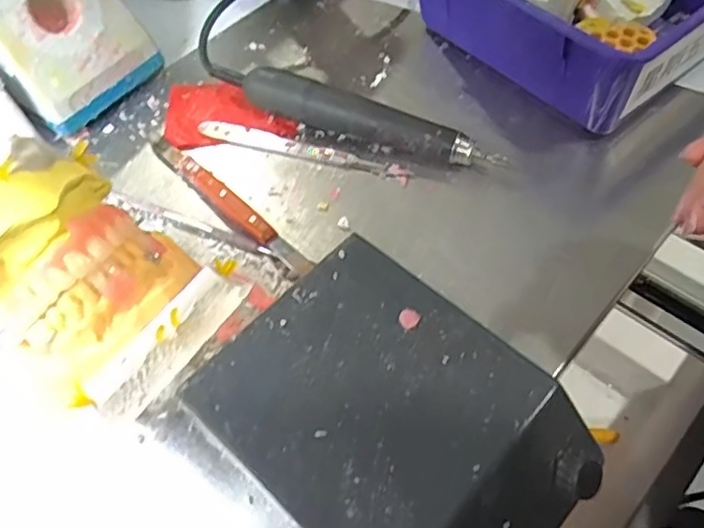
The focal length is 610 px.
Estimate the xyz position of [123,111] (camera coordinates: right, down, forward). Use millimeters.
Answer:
(-148, -99, 410)

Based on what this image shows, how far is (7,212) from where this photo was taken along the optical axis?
20.1 cm

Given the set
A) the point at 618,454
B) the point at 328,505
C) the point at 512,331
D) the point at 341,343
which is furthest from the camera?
the point at 618,454

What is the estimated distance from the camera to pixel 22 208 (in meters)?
0.202

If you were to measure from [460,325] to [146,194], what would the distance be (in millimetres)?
232

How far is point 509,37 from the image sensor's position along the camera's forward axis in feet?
1.148

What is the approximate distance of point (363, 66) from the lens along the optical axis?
0.408 meters

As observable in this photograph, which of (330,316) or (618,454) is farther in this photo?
(618,454)

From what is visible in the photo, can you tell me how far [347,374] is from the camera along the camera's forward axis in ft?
0.639

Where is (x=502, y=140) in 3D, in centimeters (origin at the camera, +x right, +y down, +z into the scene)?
(9.0, -7.3, 36.2)

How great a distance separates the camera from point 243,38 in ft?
1.436

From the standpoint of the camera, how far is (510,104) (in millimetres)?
374

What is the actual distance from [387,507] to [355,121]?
239 mm

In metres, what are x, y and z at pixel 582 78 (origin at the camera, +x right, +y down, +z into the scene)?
(0.125, -0.101, 0.325)

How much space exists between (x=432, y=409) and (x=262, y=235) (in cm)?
16.5

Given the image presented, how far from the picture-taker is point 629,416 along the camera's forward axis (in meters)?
0.424

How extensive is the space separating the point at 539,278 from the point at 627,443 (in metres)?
0.173

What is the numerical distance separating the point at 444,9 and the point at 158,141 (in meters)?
0.197

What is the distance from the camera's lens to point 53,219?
0.203 meters

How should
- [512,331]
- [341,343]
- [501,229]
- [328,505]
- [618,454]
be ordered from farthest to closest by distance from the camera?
1. [618,454]
2. [501,229]
3. [512,331]
4. [341,343]
5. [328,505]

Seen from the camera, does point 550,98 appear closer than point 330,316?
No

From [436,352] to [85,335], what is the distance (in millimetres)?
117

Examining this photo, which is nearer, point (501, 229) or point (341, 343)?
point (341, 343)
